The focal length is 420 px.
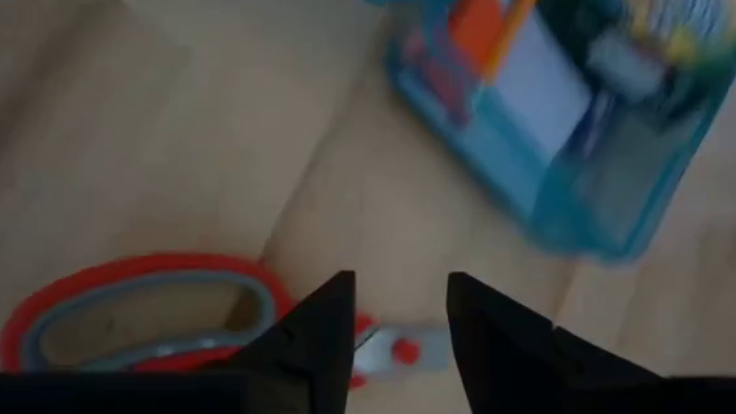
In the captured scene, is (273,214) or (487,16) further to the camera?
(487,16)

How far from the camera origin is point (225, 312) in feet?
0.424

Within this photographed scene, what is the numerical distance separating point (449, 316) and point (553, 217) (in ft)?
0.305

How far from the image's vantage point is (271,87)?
0.456 ft

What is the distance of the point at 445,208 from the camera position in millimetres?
168

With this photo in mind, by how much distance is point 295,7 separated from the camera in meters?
0.143

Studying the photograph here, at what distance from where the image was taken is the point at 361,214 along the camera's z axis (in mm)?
152

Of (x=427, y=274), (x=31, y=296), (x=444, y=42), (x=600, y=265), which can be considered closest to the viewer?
(x=31, y=296)

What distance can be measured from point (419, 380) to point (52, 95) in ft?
0.496

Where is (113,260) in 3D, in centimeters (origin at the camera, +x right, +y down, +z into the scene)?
(-7.2, 1.5, 11.7)

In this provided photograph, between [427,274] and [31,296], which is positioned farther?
[427,274]

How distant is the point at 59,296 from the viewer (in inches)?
4.24

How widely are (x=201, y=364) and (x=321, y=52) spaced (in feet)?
0.350

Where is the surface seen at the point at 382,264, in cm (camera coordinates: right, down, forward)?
(0.5, 2.1, 15.5)

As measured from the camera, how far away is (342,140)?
14.9cm

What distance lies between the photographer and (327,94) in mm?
147

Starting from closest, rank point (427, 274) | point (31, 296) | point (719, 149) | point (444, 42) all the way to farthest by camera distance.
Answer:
1. point (31, 296)
2. point (444, 42)
3. point (427, 274)
4. point (719, 149)

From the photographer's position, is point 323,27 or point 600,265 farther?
point 600,265

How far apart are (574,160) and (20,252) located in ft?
0.675

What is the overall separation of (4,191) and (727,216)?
14.15 inches

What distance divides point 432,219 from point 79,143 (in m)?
0.118

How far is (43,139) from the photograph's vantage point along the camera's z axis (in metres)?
0.112

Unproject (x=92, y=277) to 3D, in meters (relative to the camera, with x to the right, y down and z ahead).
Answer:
(-0.074, 0.019, 0.112)
